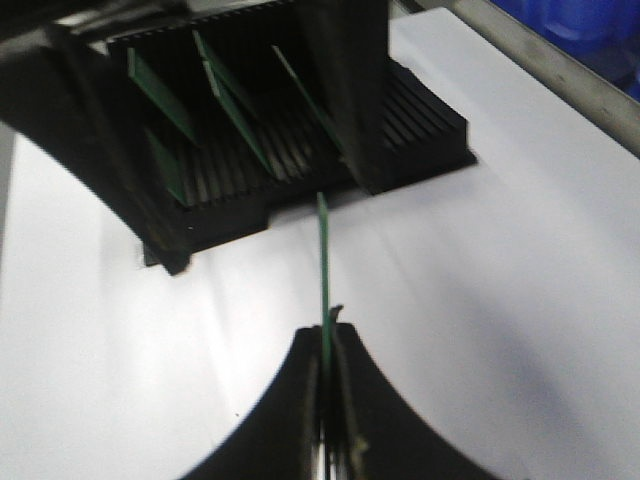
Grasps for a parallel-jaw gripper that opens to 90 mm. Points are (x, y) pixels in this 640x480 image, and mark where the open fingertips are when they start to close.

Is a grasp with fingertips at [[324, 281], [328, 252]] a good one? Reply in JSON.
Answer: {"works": false, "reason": "too_narrow"}

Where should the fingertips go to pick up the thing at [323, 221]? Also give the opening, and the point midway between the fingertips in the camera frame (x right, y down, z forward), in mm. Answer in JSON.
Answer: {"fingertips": [[306, 268], [346, 266]], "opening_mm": 28, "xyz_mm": [6, 27, 337]}

